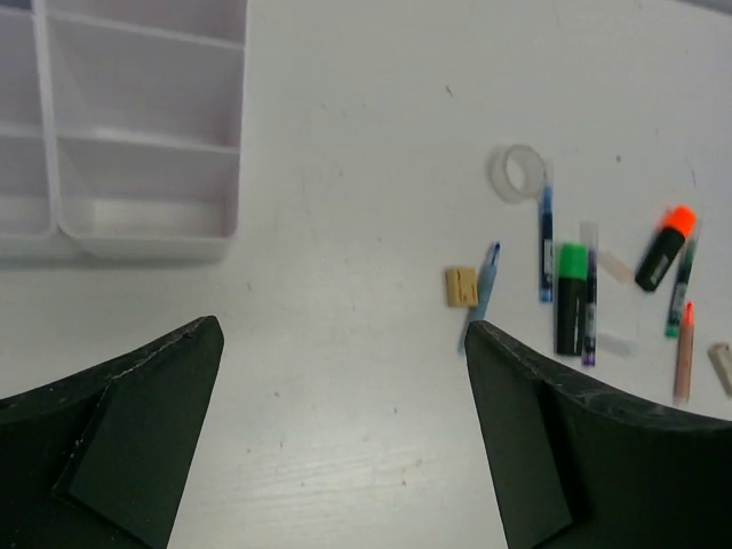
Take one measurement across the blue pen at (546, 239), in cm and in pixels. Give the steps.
Actual span ~ 14.2 cm
Endpoints: (546, 160), (546, 302)
Span in pixels = 302 - 160 = 142 px
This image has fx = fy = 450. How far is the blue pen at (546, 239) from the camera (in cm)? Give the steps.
Depth = focal length * actual span / span in pixels = 450 * 14.2 / 142 = 45.0 cm
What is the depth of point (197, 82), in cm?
26.7
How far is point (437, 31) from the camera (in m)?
0.423
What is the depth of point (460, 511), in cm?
35.9
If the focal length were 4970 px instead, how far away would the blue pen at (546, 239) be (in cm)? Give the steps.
Depth = focal length * actual span / span in pixels = 4970 * 14.2 / 142 = 497.0 cm
